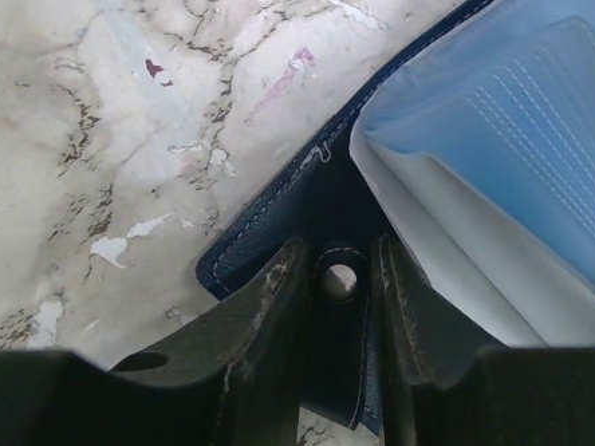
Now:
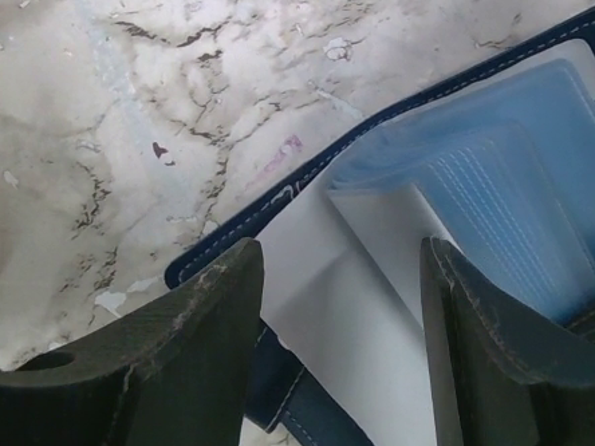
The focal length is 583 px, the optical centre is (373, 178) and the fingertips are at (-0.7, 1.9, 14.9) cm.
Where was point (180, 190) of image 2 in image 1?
[180, 115]
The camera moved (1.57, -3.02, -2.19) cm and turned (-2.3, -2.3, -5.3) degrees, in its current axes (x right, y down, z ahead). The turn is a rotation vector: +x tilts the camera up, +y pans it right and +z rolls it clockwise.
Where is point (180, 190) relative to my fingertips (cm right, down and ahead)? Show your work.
Same point in image 1: (180, 115)
Lens distortion: small
Without the rotation = (180, 115) rotated by (2.3, 2.3, 5.3) degrees = (212, 76)
Parallax in y = 76 − 190 = -114 px
Pixels from centre = 76 − 178 = -102 px
Depth = (focal length × move down − pixels from centre × move ahead) ÷ parallax = (583 × (-3.02) − (-102) × (-2.19)) ÷ (-114) = (-1760.66 − 223.38) ÷ (-114) = -1984.04 ÷ (-114) = 17.4 cm
Right of the camera = (x − centre x) × depth ÷ focal length = (180 − 373) × 17.4 ÷ 583 = -5.8 cm
Down from the camera = (y − centre y) × depth ÷ focal length = (190 − 178) × 17.4 ÷ 583 = 0.4 cm
Offset = (right, down, depth) − fingertips = (-5.8, 0.4, 17.4) − (-0.7, 1.9, 14.9) = (-5.1, -1.5, 2.5) cm
If I closed now, would that point be between the fingertips? no
